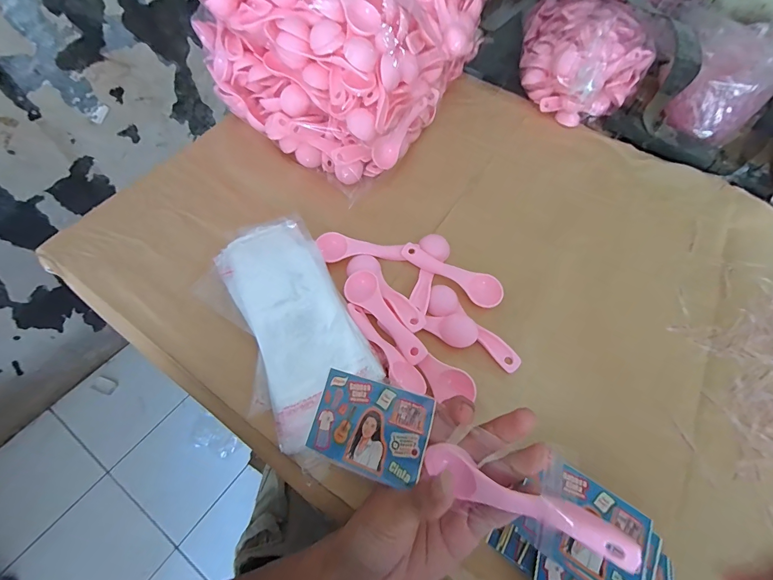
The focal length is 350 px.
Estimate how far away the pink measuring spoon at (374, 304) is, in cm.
33.6
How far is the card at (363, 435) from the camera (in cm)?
25.1
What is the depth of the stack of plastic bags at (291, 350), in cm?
32.6
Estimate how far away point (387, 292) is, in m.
0.346
